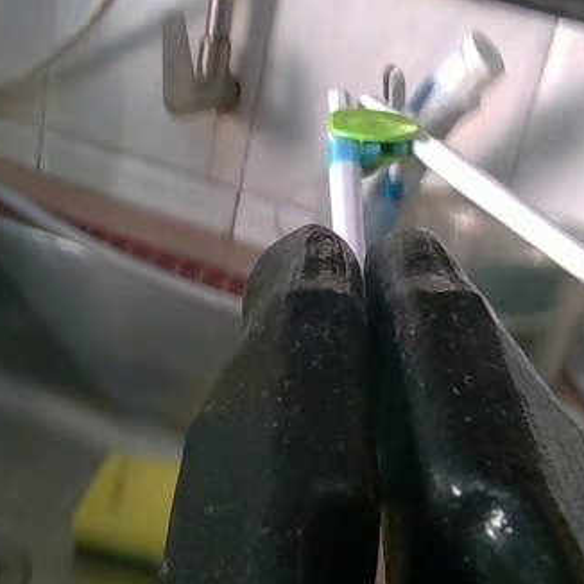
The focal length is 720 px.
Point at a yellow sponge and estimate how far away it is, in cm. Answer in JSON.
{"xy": [124, 507], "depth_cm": 45.0}
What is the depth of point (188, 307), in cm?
47.7
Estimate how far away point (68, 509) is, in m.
0.470
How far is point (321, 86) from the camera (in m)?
0.506
